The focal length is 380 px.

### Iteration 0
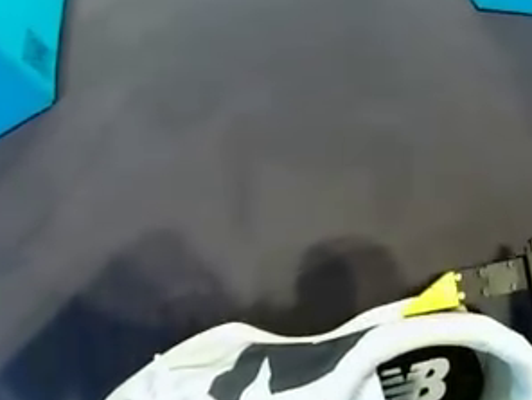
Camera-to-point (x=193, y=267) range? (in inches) 10.6
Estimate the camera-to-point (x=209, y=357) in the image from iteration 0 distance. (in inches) 8.6

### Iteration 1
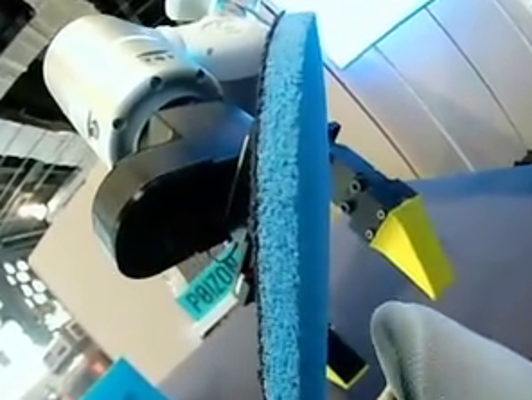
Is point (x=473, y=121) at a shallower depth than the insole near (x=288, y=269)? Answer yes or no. No.
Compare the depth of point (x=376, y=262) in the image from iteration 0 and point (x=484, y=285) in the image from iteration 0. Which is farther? point (x=376, y=262) in the image from iteration 0

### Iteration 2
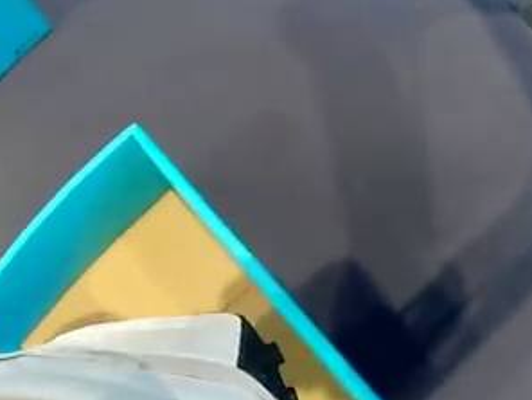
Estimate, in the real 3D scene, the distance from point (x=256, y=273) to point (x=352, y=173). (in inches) 8.6
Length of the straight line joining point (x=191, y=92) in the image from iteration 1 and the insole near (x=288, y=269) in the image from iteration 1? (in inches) 8.8

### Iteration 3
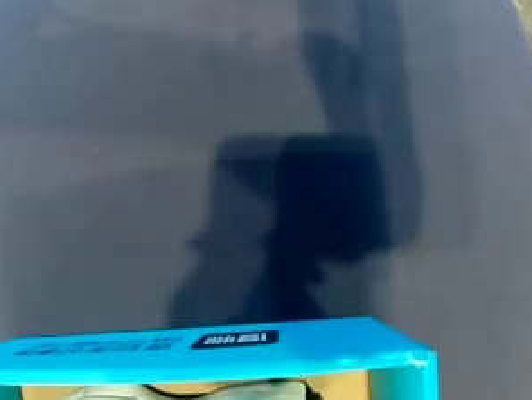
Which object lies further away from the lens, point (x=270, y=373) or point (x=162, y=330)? point (x=162, y=330)
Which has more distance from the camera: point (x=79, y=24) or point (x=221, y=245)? point (x=79, y=24)
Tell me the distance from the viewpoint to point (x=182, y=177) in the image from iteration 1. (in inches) 7.0
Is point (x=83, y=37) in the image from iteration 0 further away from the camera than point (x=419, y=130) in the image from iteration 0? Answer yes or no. Yes.
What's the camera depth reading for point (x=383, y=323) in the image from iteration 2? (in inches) 15.0
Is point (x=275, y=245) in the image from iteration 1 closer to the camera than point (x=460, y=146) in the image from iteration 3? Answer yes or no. Yes.
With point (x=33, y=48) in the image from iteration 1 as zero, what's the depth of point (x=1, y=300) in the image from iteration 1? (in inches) 32.8
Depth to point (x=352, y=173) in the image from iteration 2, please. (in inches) 17.1
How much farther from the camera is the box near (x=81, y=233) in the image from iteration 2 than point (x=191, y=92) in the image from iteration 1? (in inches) 3.8
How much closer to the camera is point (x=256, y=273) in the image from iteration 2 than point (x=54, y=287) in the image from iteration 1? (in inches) 84.7
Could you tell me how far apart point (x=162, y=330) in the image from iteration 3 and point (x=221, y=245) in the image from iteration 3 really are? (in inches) 3.5
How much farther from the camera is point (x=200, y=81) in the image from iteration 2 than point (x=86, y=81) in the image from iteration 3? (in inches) 4.6
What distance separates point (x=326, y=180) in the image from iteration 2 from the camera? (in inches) 17.0
